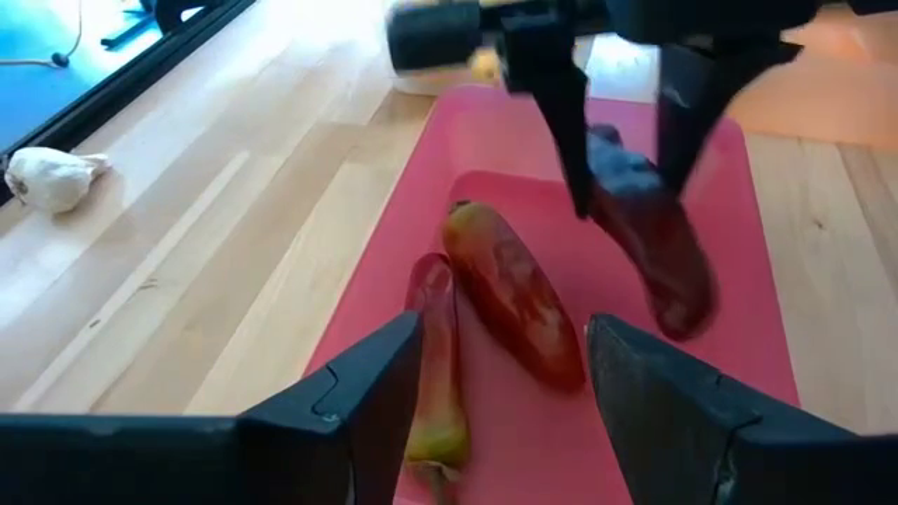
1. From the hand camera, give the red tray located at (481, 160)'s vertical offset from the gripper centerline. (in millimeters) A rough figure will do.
7mm up
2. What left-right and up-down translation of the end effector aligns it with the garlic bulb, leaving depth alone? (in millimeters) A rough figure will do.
296mm left, then 1mm up
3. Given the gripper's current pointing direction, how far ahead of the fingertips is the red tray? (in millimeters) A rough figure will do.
252mm
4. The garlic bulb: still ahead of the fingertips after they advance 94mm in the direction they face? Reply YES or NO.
YES
